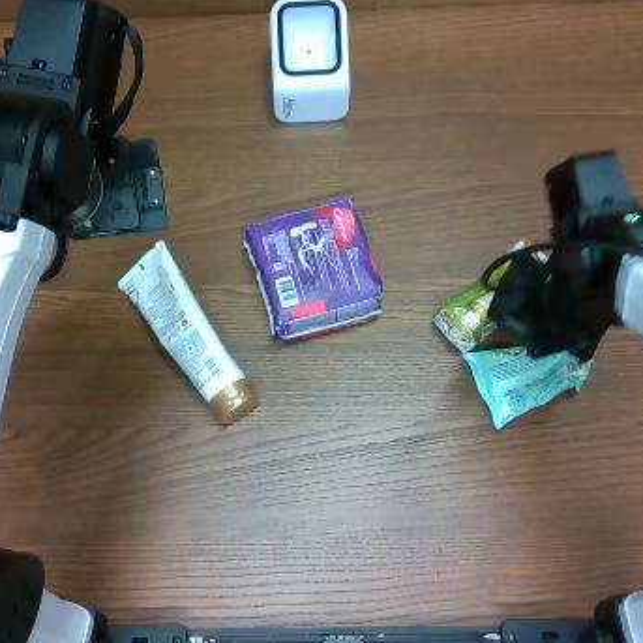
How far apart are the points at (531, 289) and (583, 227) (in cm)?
14.4
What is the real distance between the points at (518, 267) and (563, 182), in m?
0.103
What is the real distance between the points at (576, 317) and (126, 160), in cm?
40.0
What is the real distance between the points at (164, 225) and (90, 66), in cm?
15.5
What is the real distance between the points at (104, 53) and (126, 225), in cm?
13.6
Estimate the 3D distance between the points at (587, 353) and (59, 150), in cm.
54.0
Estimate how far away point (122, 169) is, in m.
0.593
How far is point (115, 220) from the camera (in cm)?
59.2
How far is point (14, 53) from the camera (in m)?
0.468
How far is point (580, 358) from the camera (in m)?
0.767
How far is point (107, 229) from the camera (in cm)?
59.1
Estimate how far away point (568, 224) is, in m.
0.698
